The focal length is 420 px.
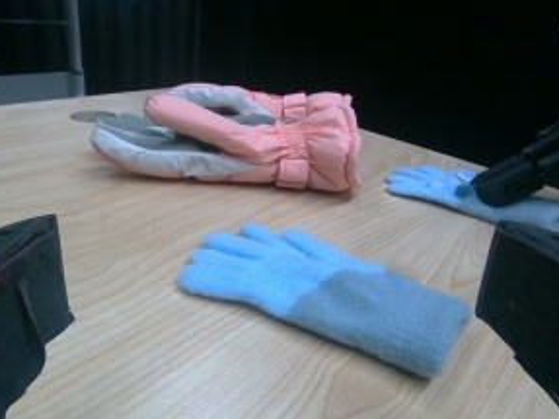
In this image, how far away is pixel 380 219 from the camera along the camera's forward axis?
0.311 meters

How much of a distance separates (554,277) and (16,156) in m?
0.363

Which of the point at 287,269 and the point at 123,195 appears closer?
the point at 287,269

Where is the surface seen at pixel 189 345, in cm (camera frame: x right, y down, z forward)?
(-3.8, 5.8, 17.4)

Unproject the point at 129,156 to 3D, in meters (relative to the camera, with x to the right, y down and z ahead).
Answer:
(-0.109, -0.038, 0.297)

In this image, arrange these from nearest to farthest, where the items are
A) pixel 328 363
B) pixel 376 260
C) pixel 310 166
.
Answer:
1. pixel 328 363
2. pixel 376 260
3. pixel 310 166

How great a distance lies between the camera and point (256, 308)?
20.3 centimetres

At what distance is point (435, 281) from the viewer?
248 millimetres

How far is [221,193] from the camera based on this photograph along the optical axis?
31.2 cm

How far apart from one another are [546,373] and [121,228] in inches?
8.75

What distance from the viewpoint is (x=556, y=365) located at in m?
0.079

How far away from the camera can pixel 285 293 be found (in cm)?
20.3

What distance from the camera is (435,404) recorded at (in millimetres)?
169

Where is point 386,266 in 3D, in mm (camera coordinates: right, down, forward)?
(62, 33, 256)

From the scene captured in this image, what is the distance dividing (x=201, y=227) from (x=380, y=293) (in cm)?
11.8

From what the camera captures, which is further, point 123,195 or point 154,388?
point 123,195

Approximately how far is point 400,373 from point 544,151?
23.0 centimetres

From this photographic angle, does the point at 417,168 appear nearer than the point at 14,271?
No

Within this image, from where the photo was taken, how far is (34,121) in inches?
15.92

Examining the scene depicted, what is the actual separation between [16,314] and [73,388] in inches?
3.85

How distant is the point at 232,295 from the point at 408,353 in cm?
8.0

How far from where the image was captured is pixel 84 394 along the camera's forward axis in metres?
0.144

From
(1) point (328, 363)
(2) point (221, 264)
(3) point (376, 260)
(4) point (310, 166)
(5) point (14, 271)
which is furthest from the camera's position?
(4) point (310, 166)
